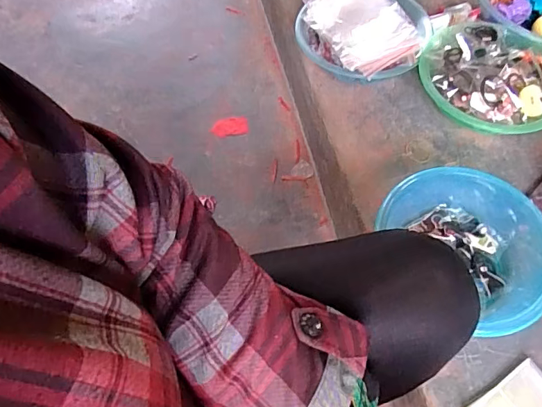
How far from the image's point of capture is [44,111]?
23.2cm

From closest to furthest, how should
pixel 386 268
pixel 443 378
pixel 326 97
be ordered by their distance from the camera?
pixel 386 268, pixel 443 378, pixel 326 97

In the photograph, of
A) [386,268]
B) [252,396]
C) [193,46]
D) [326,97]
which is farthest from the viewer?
[193,46]

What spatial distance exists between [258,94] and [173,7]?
1.249 feet

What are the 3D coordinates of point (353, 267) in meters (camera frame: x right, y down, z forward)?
(0.073, 0.055, 0.408)

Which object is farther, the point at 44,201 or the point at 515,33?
the point at 515,33

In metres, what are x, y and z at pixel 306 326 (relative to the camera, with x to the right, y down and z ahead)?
(0.027, 0.090, 0.352)

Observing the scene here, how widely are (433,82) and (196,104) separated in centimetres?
54.1

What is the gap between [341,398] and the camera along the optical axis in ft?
1.101

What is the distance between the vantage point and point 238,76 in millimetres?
1094

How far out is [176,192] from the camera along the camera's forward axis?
1.052 feet

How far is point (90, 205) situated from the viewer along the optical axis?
0.235 meters

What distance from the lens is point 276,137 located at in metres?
1.004

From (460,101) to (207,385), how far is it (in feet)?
1.939

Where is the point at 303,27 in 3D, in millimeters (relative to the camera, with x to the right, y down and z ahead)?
(58, -310, 790)

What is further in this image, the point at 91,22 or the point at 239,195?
the point at 91,22

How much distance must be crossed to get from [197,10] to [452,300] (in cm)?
108.3

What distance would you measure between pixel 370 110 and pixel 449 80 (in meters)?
0.136

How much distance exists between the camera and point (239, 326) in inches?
12.97

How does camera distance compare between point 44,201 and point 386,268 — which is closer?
point 44,201

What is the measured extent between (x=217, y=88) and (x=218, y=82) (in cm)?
2.5

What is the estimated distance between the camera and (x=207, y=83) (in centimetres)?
108.8

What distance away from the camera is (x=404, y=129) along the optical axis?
765 millimetres
